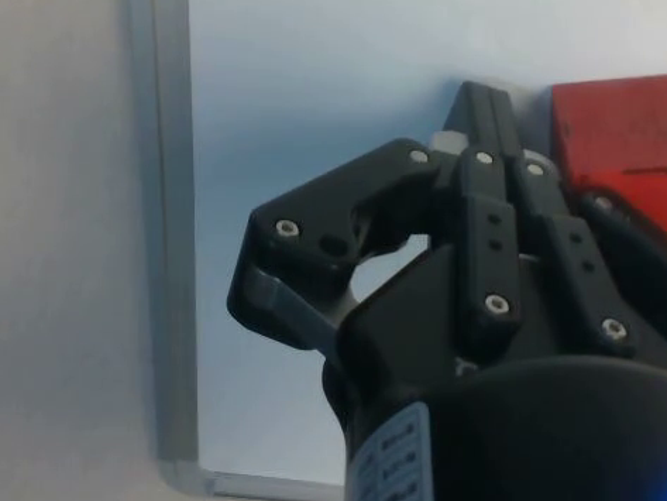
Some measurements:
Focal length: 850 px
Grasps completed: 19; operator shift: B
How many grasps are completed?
19 grasps have been completed.

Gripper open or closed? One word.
Closed

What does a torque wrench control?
How tightly a fastener is turned

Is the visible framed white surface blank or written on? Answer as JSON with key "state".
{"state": "blank"}

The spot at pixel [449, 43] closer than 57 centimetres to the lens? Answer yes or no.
yes

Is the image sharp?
No, the image is somewhat soft and hazy.

